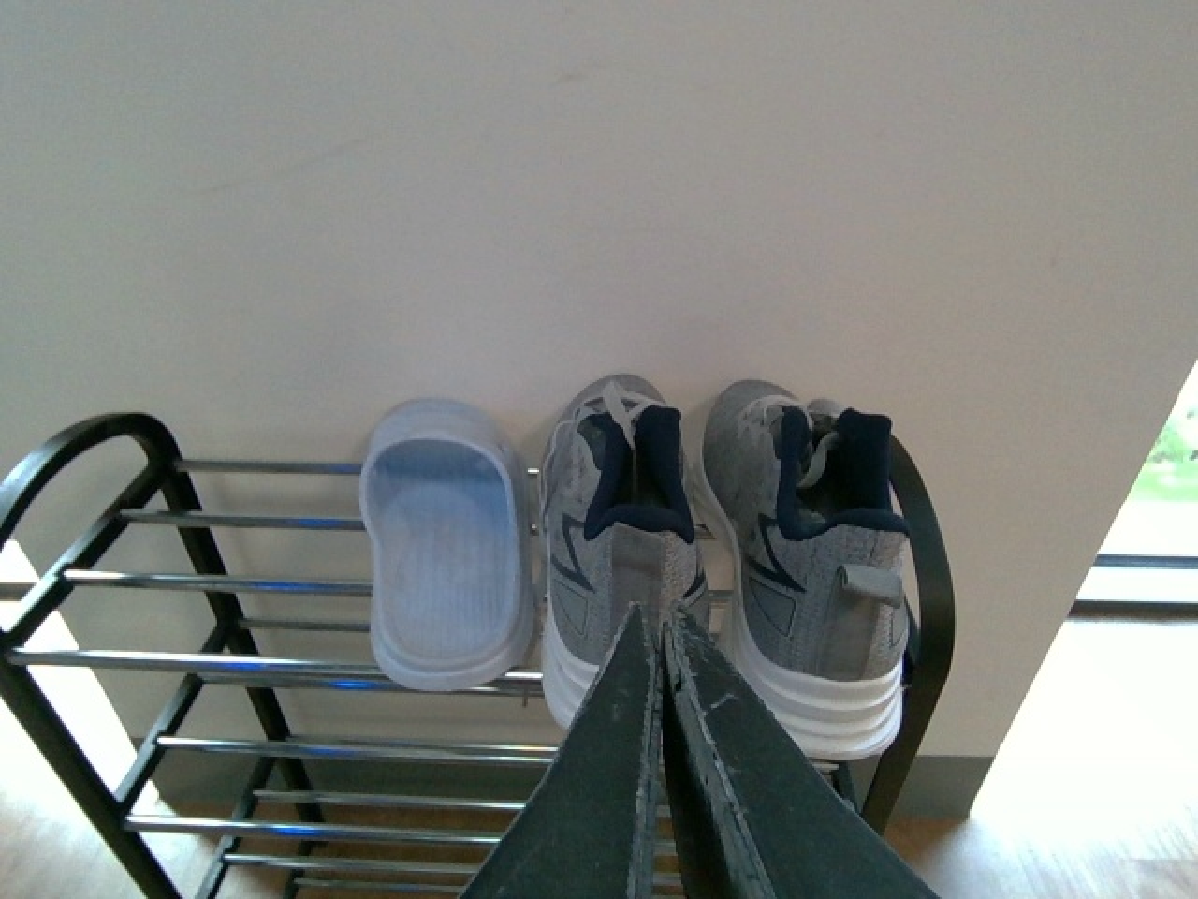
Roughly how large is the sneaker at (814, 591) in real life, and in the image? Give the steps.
Physical span ≈ 18.3 cm
Opposite edges: (783, 391), (841, 759)
Apparent span = √((841 - 783)² + (759 - 391)²) = 373 px
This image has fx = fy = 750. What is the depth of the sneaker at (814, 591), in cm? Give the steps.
Distance from the camera = focal length × physical span / apparent span = 750 × 18.3 / 373 = 36.8 cm
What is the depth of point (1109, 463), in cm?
55.6
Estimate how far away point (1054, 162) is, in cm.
43.8
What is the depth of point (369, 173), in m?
0.445
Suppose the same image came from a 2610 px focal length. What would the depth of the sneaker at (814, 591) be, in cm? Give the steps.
Distance from the camera = focal length × physical span / apparent span = 2610 × 18.3 / 373 = 128.1 cm
